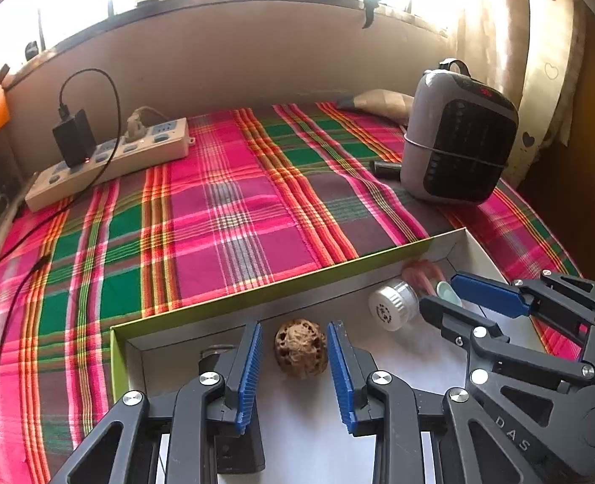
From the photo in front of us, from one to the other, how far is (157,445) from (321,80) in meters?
0.52

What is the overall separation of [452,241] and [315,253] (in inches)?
4.21

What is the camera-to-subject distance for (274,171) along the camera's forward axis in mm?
257

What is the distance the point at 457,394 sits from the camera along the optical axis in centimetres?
5.8

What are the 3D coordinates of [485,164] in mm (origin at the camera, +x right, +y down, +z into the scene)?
(179, -78, 194)

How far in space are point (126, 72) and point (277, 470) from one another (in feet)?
1.66

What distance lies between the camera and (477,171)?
0.656 ft

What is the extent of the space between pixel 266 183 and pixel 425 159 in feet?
0.49

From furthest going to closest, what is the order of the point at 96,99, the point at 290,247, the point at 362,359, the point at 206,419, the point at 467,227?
the point at 96,99, the point at 467,227, the point at 290,247, the point at 362,359, the point at 206,419

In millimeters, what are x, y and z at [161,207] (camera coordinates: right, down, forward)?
(-125, -33, 216)

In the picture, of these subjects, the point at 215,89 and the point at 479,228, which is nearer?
the point at 479,228

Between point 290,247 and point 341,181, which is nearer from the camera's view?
point 290,247

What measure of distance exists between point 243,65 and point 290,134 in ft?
0.57

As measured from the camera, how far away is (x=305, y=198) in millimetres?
232

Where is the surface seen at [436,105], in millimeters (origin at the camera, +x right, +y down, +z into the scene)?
(112, -113, 169)

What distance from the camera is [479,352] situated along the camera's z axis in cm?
8.6

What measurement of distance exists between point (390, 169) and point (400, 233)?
0.09 m

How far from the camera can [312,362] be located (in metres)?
0.12

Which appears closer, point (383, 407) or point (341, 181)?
point (383, 407)

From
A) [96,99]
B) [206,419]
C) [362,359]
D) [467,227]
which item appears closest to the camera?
[206,419]

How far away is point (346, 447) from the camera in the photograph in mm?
103

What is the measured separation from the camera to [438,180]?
212mm

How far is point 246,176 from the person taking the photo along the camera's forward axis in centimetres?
25.1
